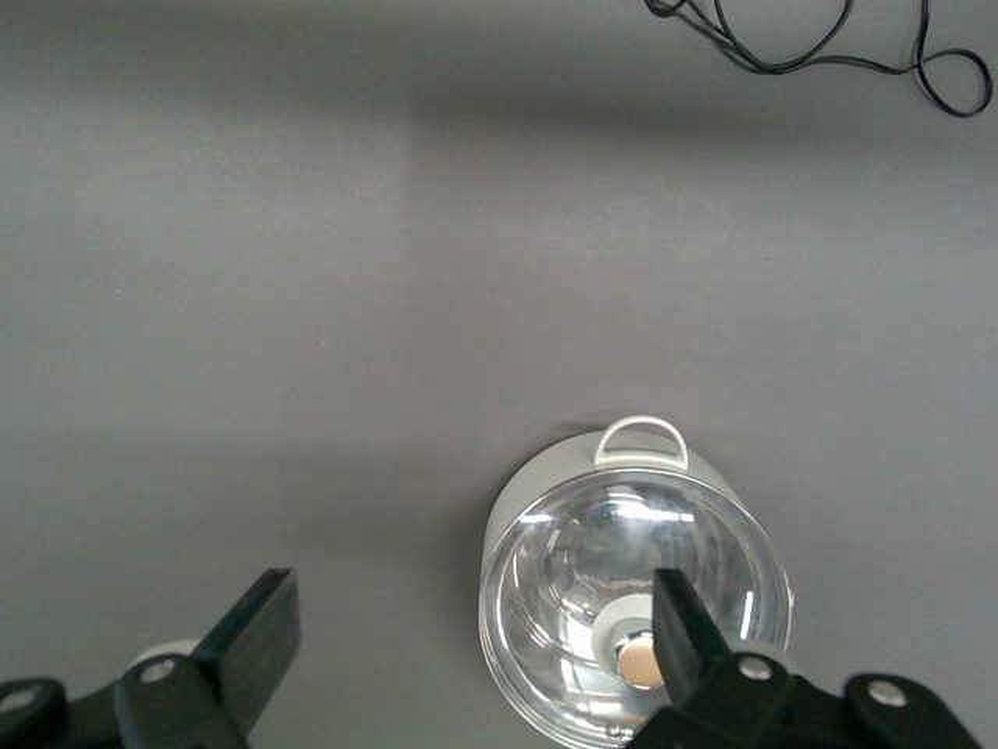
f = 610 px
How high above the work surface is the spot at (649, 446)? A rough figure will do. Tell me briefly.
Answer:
Its height is 10 centimetres.
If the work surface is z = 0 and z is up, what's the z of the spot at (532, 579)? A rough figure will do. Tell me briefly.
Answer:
It's 4 centimetres up.
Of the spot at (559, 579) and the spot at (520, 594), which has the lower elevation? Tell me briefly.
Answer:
It's the spot at (559, 579).
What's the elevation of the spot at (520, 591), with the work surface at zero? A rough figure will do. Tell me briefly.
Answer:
Its height is 5 centimetres.
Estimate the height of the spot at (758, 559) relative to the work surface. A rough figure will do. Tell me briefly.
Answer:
Its height is 11 centimetres.
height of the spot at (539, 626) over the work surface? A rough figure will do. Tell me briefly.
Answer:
It's 5 centimetres up.
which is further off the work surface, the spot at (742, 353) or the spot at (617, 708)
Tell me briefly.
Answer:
The spot at (617, 708) is higher.
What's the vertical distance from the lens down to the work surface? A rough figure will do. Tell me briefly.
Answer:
The camera is at 57 centimetres.
